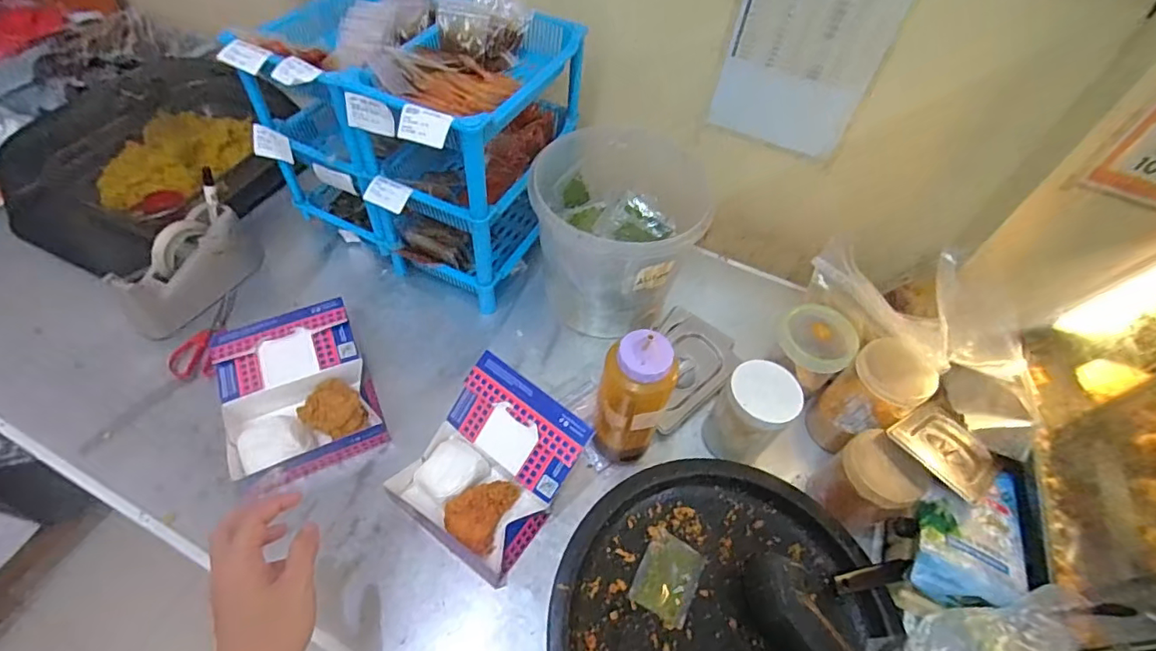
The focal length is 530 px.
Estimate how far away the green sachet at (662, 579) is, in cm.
60.5
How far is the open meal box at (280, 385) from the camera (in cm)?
71.5
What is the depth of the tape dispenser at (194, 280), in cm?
79.7
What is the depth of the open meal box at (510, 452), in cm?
64.8
